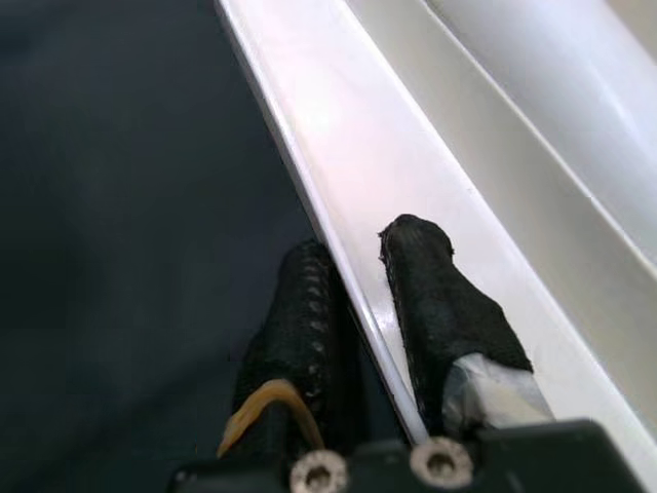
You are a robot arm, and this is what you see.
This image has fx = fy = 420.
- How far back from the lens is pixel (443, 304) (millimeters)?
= 65
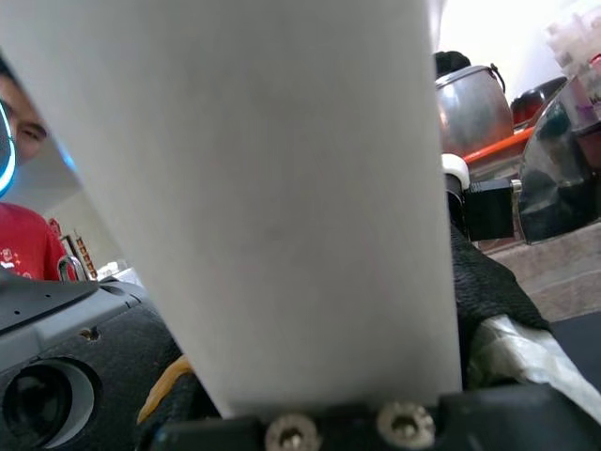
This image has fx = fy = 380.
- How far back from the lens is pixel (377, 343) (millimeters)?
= 63
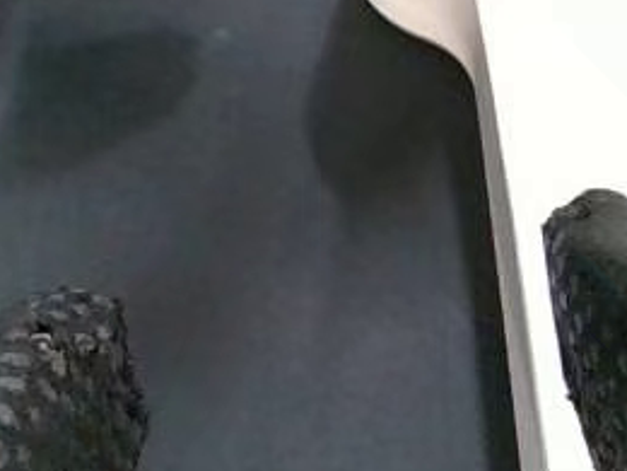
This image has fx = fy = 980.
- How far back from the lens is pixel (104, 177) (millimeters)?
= 228
